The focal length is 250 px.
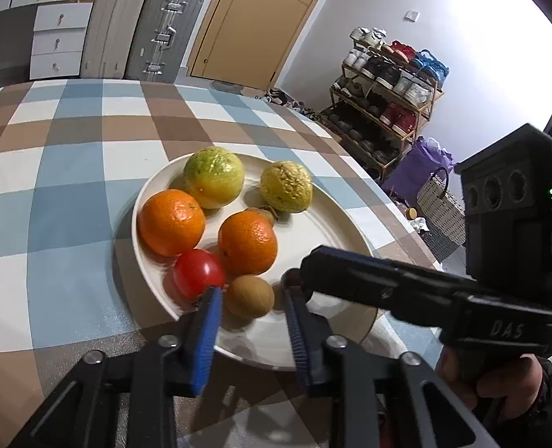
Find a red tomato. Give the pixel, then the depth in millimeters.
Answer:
(198, 273), 149 millimeters

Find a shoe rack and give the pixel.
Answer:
(389, 89)

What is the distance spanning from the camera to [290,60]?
2.73m

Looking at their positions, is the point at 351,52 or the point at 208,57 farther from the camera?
the point at 208,57

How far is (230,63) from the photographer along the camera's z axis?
2.36 m

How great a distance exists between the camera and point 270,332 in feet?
0.58

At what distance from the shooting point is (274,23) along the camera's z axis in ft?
7.15

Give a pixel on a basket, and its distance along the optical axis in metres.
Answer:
(440, 216), 1.088 metres

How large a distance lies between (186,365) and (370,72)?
2.03 metres

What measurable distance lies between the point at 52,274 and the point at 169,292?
9.1 centimetres

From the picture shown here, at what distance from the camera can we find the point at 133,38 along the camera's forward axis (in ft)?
3.64

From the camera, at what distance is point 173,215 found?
15.6 centimetres

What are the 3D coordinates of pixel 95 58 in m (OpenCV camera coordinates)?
(-1.123, -1.085, 1.046)

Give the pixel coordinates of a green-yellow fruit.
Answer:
(214, 177)

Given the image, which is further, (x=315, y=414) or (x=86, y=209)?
(x=86, y=209)

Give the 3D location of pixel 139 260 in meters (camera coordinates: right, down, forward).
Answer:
(-0.082, 0.022, 0.136)

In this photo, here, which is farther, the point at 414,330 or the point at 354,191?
the point at 354,191

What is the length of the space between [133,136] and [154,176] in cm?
12.8

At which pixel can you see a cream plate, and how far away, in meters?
(326, 233), 0.288 meters

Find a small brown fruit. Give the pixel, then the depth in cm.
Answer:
(250, 296), 15.5 cm

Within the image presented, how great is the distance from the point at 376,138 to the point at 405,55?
72.1 centimetres

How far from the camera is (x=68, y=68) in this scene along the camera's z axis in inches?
38.39

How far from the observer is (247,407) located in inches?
5.26
